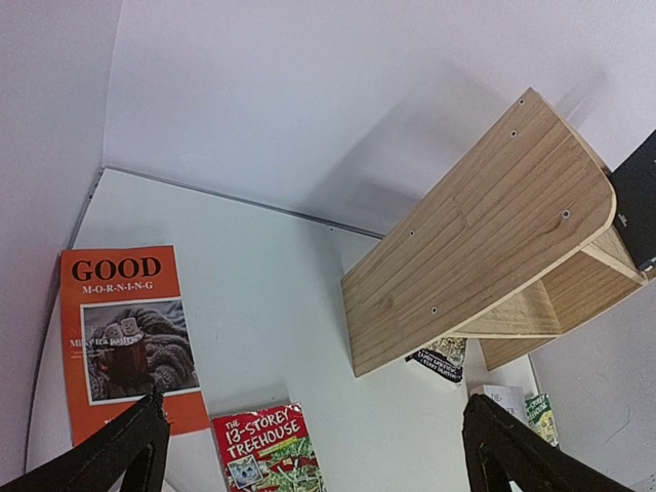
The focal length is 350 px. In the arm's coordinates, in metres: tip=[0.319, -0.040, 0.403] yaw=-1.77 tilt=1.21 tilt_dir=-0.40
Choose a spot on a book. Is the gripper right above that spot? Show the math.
Book: at (126, 345)
Where the gripper would land: (172, 461)
Offset right in the image ≈ -0.087 m
Offset up in the image ≈ 0.131 m
Image right, in the arm's axes = (cos(yaw), sin(yaw)) = (cos(-1.77), sin(-1.77)) = (-0.198, -0.980)
Image up, in the arm's axes = (-sin(yaw), cos(yaw)) = (0.980, -0.198)
Move = offset right × image right + offset up × image up = -0.087 × (-0.198, -0.980) + 0.131 × (0.980, -0.198) = (0.146, 0.059) m
Goal = tip + move = (0.319, -0.040) + (0.146, 0.059) = (0.465, 0.019) m
Distance to move = √(0.146² + 0.059²) = 0.157 m
Lined up (within 0.02 m)? 0.157 ≥ 0.02, so no
